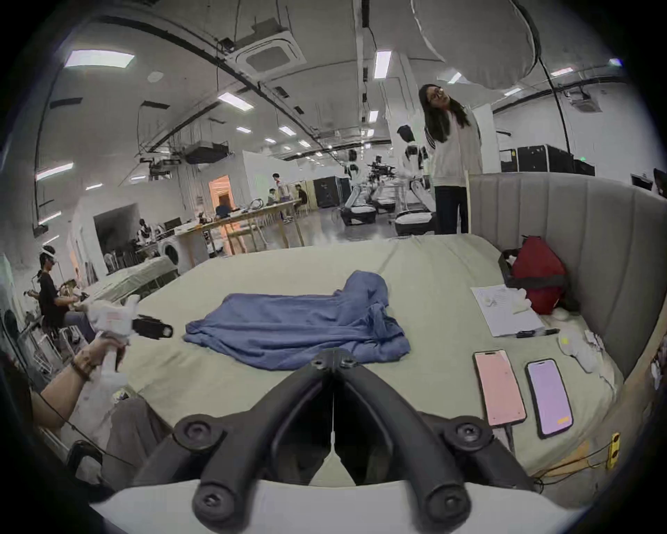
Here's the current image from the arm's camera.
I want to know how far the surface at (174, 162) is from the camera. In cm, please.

The camera is 512.6 cm from the surface at (174, 162).

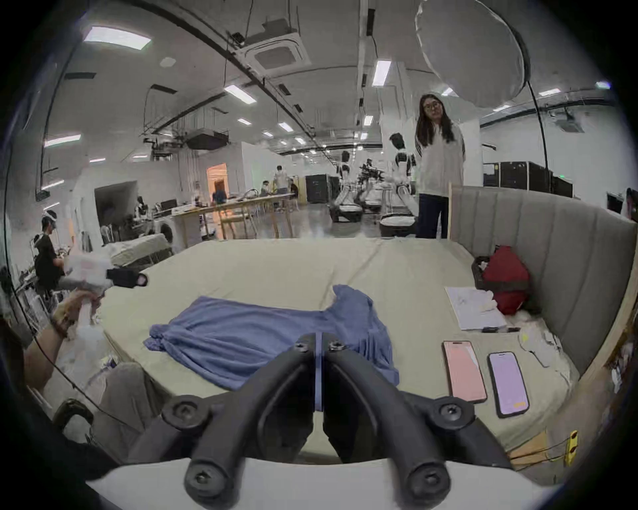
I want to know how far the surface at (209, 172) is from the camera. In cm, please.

The camera is 650.8 cm from the surface at (209, 172).

